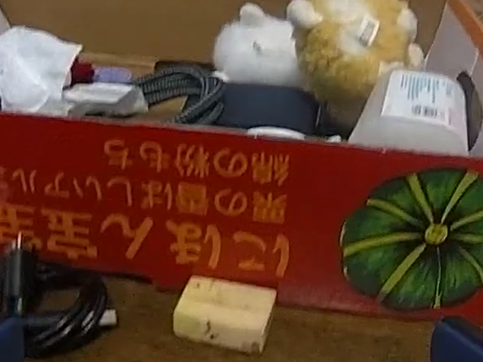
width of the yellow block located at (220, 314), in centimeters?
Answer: 3.2 cm
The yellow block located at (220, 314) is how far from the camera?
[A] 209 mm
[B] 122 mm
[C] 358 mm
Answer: A
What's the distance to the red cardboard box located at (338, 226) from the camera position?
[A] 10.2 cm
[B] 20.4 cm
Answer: B
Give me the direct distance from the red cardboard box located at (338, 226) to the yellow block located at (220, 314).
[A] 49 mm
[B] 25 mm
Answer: A
